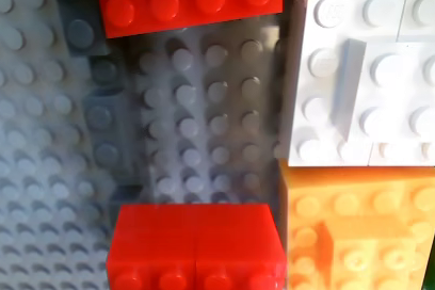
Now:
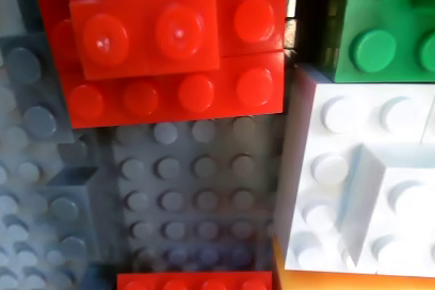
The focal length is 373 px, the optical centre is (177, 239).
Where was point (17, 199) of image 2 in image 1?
[52, 133]
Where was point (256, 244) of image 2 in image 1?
[264, 166]
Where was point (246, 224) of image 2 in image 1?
[255, 146]
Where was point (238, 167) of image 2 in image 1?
[246, 90]
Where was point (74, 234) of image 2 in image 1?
[107, 142]
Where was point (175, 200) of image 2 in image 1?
[191, 126]
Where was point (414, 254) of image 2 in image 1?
[395, 123]
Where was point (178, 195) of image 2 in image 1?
[194, 120]
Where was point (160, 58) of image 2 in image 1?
out of view
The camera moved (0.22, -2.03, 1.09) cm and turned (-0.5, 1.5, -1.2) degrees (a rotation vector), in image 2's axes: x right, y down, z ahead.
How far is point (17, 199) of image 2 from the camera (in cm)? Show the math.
In image 1: (52, 133)
Lens distortion: small
With the camera's turn undone = (52, 133) rotated by (0.5, -1.5, 1.2) degrees = (43, 126)
Disparity in y = 126 - 199 = -73 px
Pixels from centre = 126 - 239 = -113 px
Depth = (focal length * move down - pixels from centre * move ahead) / disparity = (373 * (-2.03) - (-113) * 1.09) / (-73) = (-757.19 - (-123.17)) / (-73) = -634.02 / (-73) = 8.7 cm
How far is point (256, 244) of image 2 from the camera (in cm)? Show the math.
In image 1: (264, 166)
Lens distortion: small
With the camera's turn undone = (264, 166) rotated by (0.5, -1.5, 1.2) degrees = (255, 165)
Disparity in y = 165 - 244 = -79 px
Pixels from centre = 165 - 239 = -74 px
Depth = (focal length * move down - pixels from centre * move ahead) / disparity = (373 * (-2.03) - (-74) * 1.09) / (-79) = (-757.19 - (-80.66)) / (-79) = -676.53 / (-79) = 8.6 cm
